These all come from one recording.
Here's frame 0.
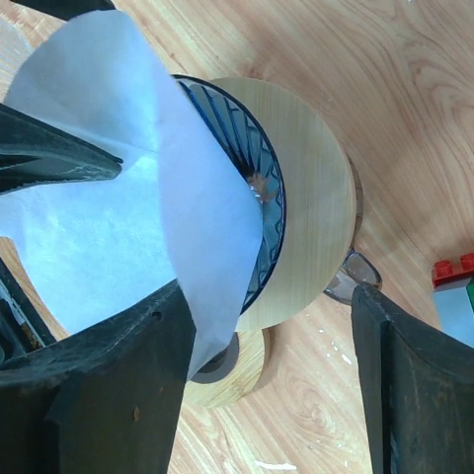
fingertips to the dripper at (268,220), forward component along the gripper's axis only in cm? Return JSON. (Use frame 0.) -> {"answer_cm": 2.0}
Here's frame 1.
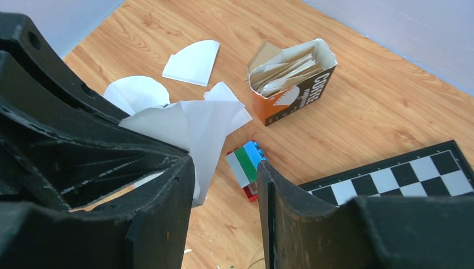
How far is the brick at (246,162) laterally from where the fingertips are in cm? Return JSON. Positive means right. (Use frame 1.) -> {"right_cm": 2.6}
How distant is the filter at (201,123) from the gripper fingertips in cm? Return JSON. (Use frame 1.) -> {"answer_cm": 2.8}
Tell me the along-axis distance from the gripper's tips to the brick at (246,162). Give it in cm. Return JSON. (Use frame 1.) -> {"answer_cm": 15.1}
